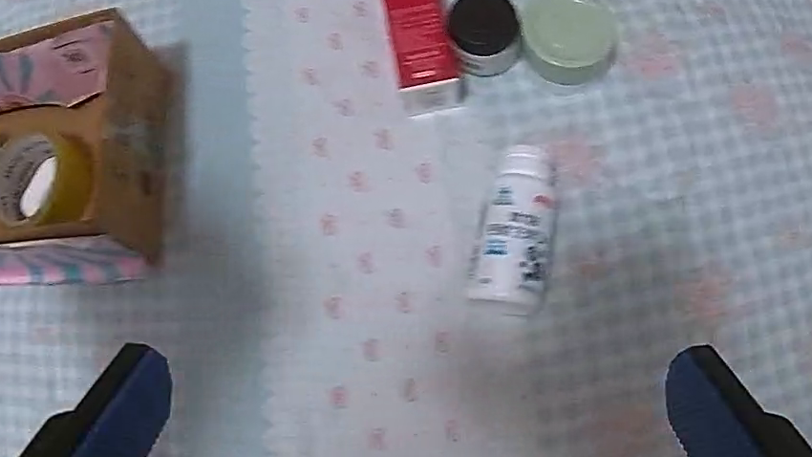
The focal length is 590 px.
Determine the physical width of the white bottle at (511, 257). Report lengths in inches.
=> 1.8in
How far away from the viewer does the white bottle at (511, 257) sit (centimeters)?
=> 35.0cm
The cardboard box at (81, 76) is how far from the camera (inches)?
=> 16.7in
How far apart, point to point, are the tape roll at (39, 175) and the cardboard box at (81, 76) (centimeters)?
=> 9.2cm
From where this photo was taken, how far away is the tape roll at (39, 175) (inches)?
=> 16.8in
